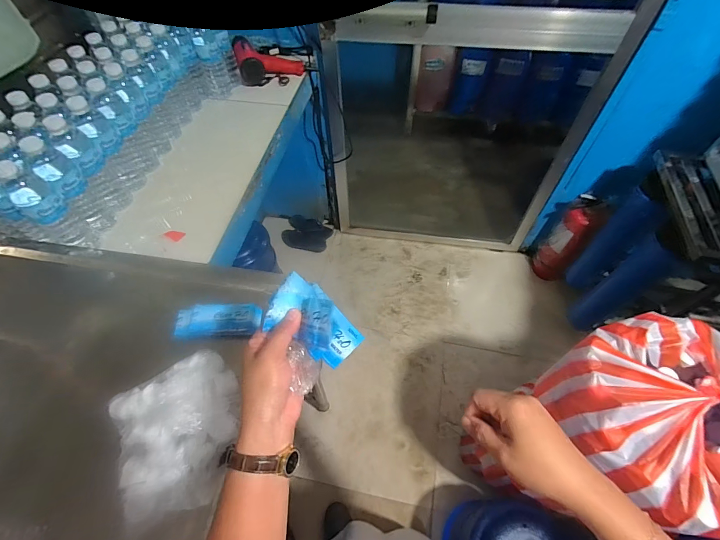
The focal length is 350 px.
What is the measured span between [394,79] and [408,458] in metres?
1.958

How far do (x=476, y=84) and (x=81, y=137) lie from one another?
1982 mm

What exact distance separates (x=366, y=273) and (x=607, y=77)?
1.123m

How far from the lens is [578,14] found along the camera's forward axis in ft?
3.175

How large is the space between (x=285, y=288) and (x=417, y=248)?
1.460m

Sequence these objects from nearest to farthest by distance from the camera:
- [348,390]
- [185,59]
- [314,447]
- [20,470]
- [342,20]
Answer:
[20,470]
[185,59]
[342,20]
[314,447]
[348,390]

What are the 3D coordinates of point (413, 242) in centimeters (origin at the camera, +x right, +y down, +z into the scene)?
(27.8, -14.4, 180.6)

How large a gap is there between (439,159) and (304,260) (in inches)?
50.17

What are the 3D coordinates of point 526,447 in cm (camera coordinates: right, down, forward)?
(15.0, 16.0, 31.3)

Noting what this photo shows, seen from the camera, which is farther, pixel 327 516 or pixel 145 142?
pixel 327 516

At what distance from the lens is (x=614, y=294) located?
4.266 ft

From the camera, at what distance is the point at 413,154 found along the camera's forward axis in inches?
90.27

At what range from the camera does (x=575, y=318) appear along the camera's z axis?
1352 mm

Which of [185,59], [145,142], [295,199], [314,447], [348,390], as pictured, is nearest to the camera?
[145,142]

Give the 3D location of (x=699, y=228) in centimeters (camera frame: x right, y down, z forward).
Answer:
(86.0, -10.5, 87.9)

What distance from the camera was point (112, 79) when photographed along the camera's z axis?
28.68 inches

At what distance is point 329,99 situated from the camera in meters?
1.245

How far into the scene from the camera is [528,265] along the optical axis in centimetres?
168.4

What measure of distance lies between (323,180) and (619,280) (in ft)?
4.209

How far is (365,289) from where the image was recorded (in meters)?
1.553

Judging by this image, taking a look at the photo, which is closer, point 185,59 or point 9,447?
point 9,447

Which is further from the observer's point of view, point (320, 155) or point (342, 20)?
point (320, 155)

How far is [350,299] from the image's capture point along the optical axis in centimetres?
152.5
